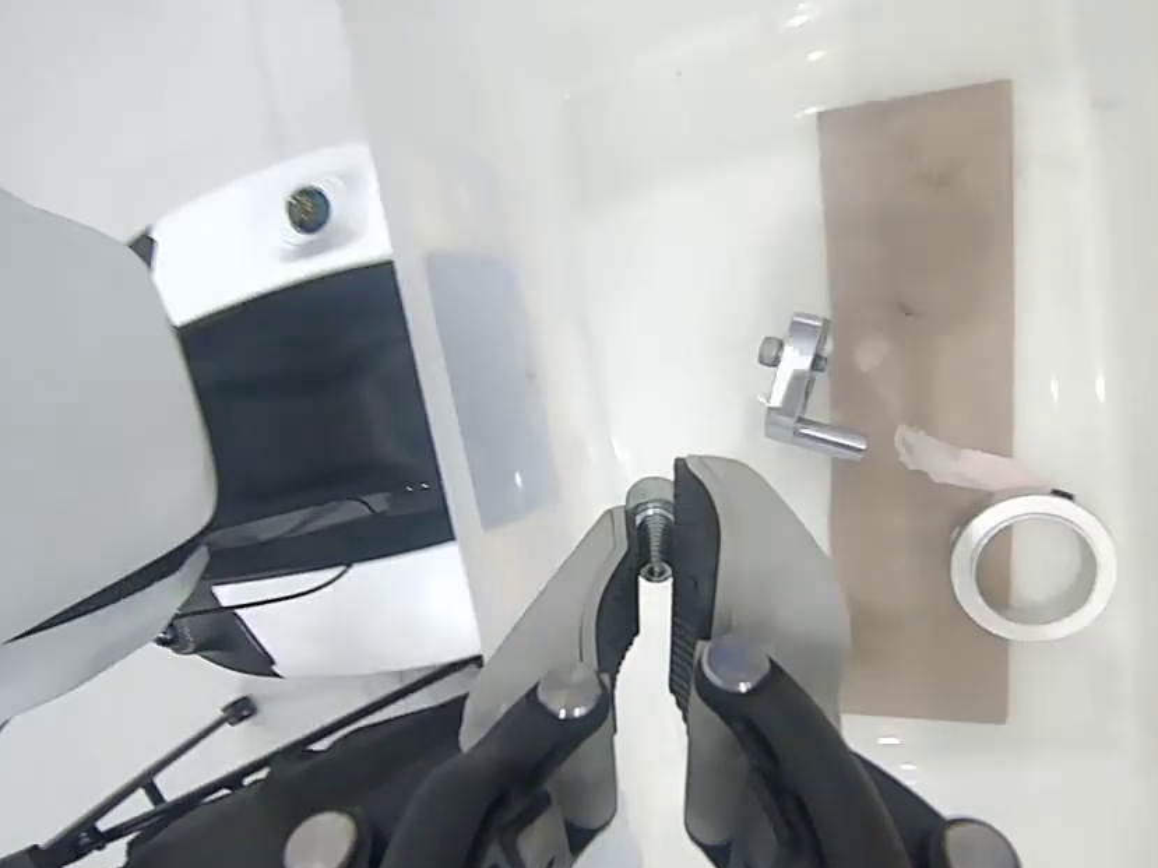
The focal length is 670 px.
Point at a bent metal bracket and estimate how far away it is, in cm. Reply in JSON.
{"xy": [801, 401], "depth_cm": 22.4}
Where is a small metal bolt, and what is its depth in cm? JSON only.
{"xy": [650, 513], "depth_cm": 12.5}
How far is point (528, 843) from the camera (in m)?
0.08
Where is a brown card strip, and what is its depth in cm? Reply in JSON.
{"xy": [922, 215], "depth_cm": 21.7}
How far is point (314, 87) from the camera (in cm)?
103.8
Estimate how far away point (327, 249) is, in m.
0.69
